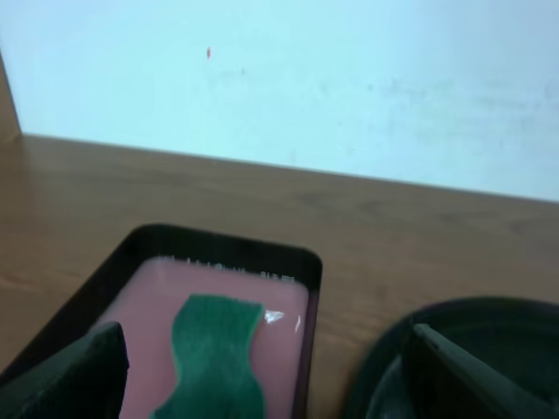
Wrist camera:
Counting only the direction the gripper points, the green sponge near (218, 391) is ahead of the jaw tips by 3.8 in.
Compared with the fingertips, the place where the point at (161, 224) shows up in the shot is higher.
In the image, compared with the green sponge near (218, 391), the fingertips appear higher.
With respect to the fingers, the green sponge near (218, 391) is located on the left.
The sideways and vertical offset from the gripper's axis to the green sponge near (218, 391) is 1.2 in left and 5.5 in down.
